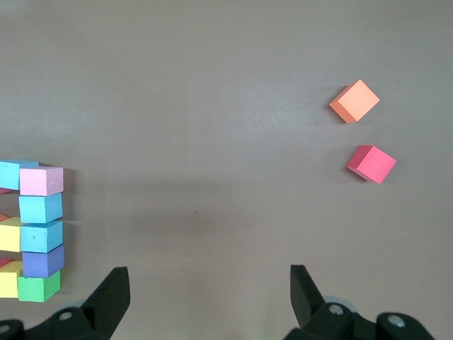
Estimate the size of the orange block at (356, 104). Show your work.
Real size: about 6.5 cm
Opposite edges: (343, 90), (365, 113)
Size in the image = sqrt((365 - 343)^2 + (113 - 90)^2) = 32 px
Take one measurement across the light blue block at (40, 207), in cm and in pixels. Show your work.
Real size: about 6.0 cm
Opposite edges: (40, 196), (41, 222)
Size in the image = sqrt((41 - 40)^2 + (222 - 196)^2) = 26 px
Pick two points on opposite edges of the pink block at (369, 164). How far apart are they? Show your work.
Real size: about 6.5 cm
Opposite edges: (362, 177), (379, 150)
Size in the image = sqrt((379 - 362)^2 + (177 - 150)^2) = 32 px
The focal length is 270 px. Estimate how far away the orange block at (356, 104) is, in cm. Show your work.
Depth = focal length * real size / size in the image = 270 * 6.5 / 32 = 54.8 cm
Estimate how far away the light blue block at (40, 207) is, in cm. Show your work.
Depth = focal length * real size / size in the image = 270 * 6.0 / 26 = 62.3 cm
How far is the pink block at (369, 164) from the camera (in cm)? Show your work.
Depth = focal length * real size / size in the image = 270 * 6.5 / 32 = 54.8 cm
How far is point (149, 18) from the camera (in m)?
0.61
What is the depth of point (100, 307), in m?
0.12
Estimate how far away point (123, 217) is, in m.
0.67
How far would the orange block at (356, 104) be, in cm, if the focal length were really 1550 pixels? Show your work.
Depth = focal length * real size / size in the image = 1550 * 6.5 / 32 = 314.8 cm
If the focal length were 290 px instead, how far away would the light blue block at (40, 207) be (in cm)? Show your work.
Depth = focal length * real size / size in the image = 290 * 6.0 / 26 = 66.9 cm
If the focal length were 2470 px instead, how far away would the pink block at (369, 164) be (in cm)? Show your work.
Depth = focal length * real size / size in the image = 2470 * 6.5 / 32 = 501.7 cm
